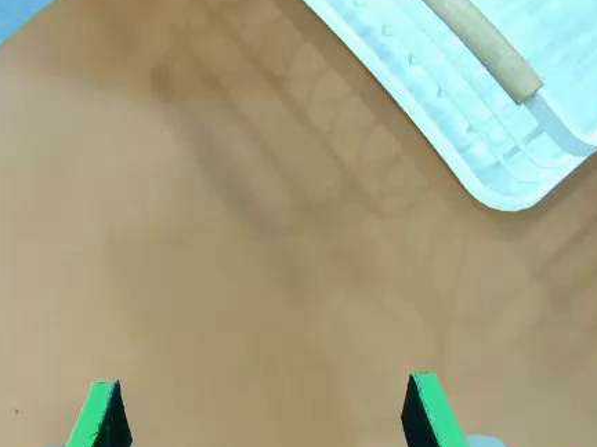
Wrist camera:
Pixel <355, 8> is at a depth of 304 millimeters.
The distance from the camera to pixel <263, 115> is 306 millimeters.
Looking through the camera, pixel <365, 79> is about 307 millimeters away.
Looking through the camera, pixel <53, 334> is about 292 millimeters away.
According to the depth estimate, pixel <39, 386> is 288 millimeters from the camera.
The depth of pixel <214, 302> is 293 millimeters.
